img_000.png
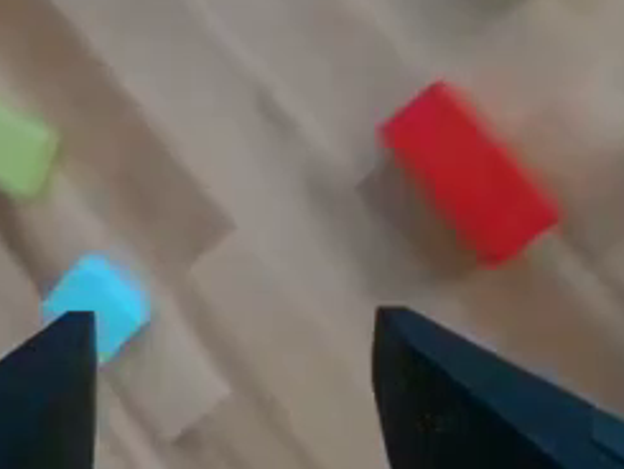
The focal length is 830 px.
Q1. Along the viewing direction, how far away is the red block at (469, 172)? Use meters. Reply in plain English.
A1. Somewhere near 0.296 meters.

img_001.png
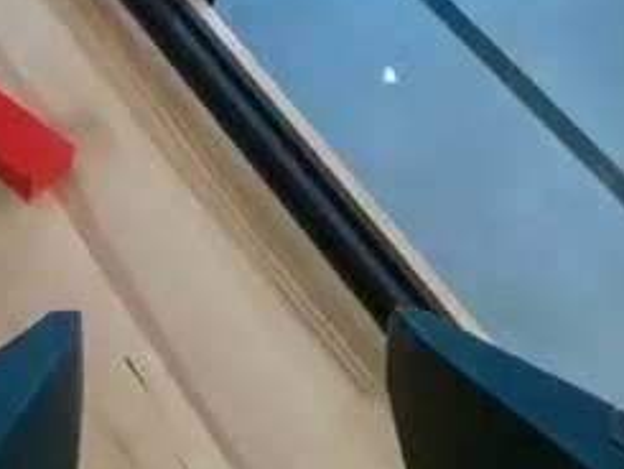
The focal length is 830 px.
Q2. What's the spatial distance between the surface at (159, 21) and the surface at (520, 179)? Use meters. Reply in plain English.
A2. 1.459 meters or so.

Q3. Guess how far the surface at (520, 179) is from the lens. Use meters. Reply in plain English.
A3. Roughly 1.803 meters from the viewpoint.

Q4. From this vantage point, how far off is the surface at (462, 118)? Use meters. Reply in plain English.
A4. I'd say 1.847 meters.

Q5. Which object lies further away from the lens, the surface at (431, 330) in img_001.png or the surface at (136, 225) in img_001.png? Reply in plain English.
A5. The surface at (136, 225) in img_001.png is further away.

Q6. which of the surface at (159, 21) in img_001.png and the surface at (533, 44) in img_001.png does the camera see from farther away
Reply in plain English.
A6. the surface at (533, 44) in img_001.png

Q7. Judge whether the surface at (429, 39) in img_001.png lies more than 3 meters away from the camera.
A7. no

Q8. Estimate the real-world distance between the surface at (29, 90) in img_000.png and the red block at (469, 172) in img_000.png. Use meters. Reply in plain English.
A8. I get 0.191 meters.

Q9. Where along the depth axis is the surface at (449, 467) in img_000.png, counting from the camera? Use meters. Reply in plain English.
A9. Approximately 0.087 meters.

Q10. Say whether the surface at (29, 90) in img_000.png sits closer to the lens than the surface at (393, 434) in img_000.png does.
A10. no

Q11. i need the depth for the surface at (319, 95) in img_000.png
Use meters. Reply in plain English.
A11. Approximately 0.331 meters.

